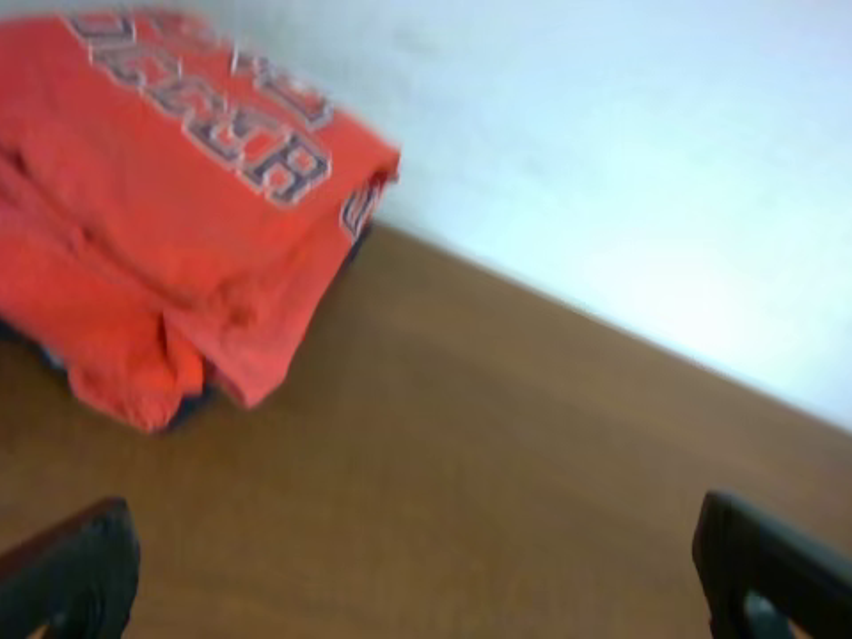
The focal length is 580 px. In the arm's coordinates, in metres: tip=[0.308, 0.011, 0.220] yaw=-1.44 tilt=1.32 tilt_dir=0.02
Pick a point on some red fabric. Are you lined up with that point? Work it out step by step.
Red fabric: pixel (86, 151)
Going straight down, the gripper lands: below the picture
Offset right in the picture ≈ -0.137 m
Offset up in the picture ≈ 0.218 m
Picture right, in the arm's axes = (cos(yaw), sin(yaw)) = (cos(-1.44), sin(-1.44)) = (0.130, -0.991)
Picture up, in the arm's axes = (-sin(yaw), cos(yaw)) = (0.991, 0.130)
Move = offset right × picture right + offset up × picture up = -0.137 × (0.130, -0.991) + 0.218 × (0.991, 0.130) = (0.198, 0.164) m
New position = tip + move = (0.308, 0.011) + (0.198, 0.164) = (0.506, 0.175) m
Distance to move = √(0.198² + 0.164²) = 0.257 m
Lined up (within 0.02 m)? 0.257 ≥ 0.02, so no
